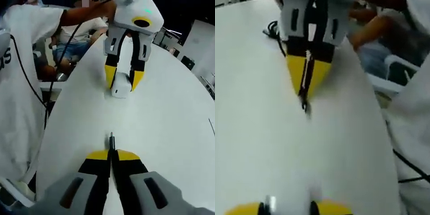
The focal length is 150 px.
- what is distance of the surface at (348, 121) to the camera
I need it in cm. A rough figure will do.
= 18
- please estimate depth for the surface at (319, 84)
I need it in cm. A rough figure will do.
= 21
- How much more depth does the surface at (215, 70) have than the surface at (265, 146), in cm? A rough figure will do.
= 6
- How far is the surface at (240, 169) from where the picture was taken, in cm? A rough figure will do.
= 13
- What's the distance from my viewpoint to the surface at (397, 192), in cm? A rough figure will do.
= 14
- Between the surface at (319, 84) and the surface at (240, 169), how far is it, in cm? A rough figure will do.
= 15
